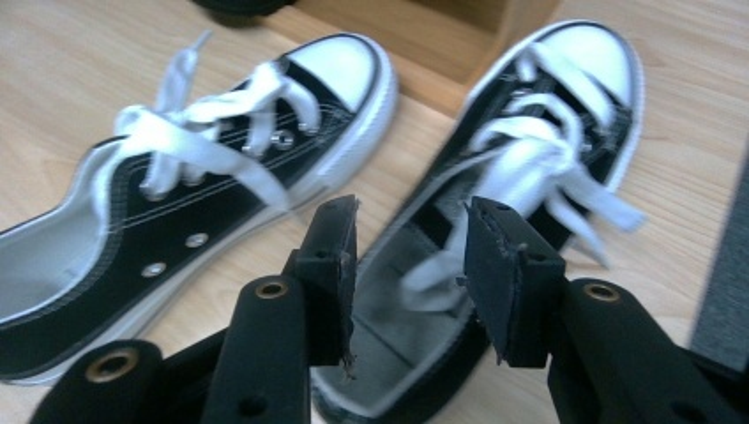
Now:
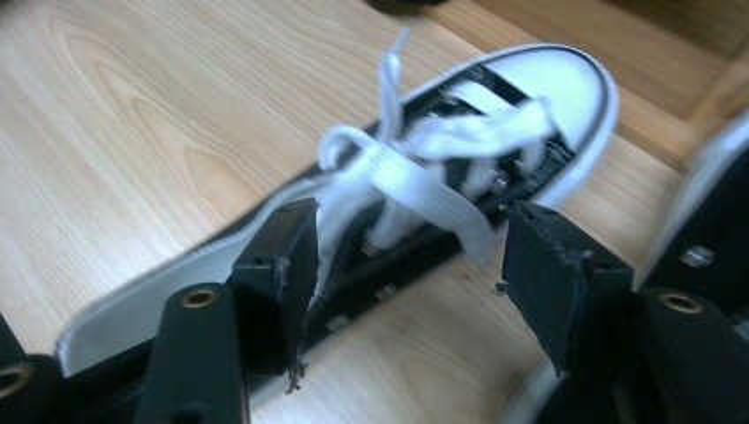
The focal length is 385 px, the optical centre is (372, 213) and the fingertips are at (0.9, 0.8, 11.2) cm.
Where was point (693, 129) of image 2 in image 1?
[466, 89]
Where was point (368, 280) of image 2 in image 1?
[164, 224]
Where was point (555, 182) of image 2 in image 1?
[342, 137]
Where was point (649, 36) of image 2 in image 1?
[440, 23]
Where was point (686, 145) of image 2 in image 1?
[461, 101]
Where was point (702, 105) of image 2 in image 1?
[475, 70]
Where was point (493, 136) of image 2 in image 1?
[251, 99]
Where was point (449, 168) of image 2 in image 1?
[221, 129]
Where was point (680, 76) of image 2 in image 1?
[463, 51]
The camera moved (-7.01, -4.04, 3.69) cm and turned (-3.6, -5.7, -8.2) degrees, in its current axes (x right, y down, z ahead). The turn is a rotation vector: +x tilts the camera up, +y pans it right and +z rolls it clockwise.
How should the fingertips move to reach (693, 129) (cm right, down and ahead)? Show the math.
In image 1: (466, 89)
Lens distortion: small
With the camera's turn undone = (466, 89) rotated by (3.6, 5.7, 8.2) degrees = (530, 76)
Shift in x = 530 - 693 = -163 px
Pixels from centre = 530 - 372 = 158 px
Depth = (focal length × move right - pixels from centre × move ahead) / shift = (385 × (-7.01) - 158 × 3.69) / (-163) = (-2698.85 - 583.02) / (-163) = -3281.87 / (-163) = 20.1 cm
Right of the camera = (x - centre x) × depth / focal length = (693 - 372) × 20.1 / 385 = 16.8 cm
Down from the camera = (y - centre y) × depth / focal length = (129 - 213) × 20.1 / 385 = -4.4 cm
Offset = (right, down, depth) - fingertips = (16.8, -4.4, 20.1) - (0.9, 0.8, 11.2) = (15.9, -5.2, 8.9) cm
Is that point where the fingertips would close? no
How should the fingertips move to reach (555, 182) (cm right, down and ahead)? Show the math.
In image 1: (342, 137)
Lens distortion: small
With the camera's turn undone = (342, 137) rotated by (3.6, 5.7, 8.2) degrees = (393, 111)
Shift in x = 393 - 555 = -162 px
Pixels from centre = 393 - 372 = 21 px
Depth = (focal length × move right - pixels from centre × move ahead) / shift = (385 × (-7.01) - 21 × 3.69) / (-162) = (-2698.85 - 77.49) / (-162) = -2776.34 / (-162) = 17.1 cm
Right of the camera = (x - centre x) × depth / focal length = (555 - 372) × 17.1 / 385 = 8.1 cm
Down from the camera = (y - centre y) × depth / focal length = (182 - 213) × 17.1 / 385 = -1.4 cm
Offset = (right, down, depth) - fingertips = (8.1, -1.4, 17.1) - (0.9, 0.8, 11.2) = (7.2, -2.2, 5.9) cm
Is that point where the fingertips would close? no
